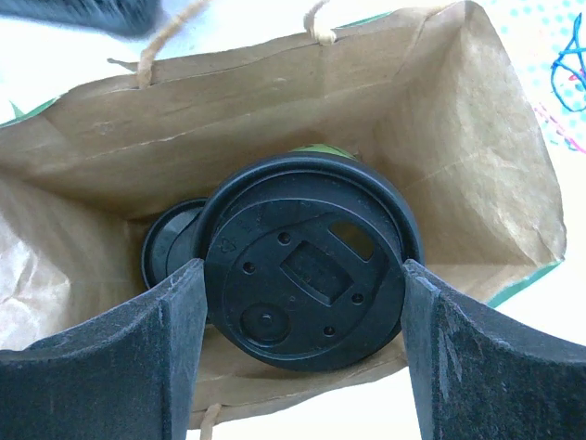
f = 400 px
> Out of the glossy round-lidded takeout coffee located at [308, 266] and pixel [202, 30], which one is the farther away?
pixel [202, 30]
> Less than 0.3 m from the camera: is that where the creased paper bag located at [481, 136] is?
Yes
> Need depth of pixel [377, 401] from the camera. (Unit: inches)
15.6
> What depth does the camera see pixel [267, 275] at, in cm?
14.0
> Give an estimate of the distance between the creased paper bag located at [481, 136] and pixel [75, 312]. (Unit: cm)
19.4
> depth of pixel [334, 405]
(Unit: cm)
39.2
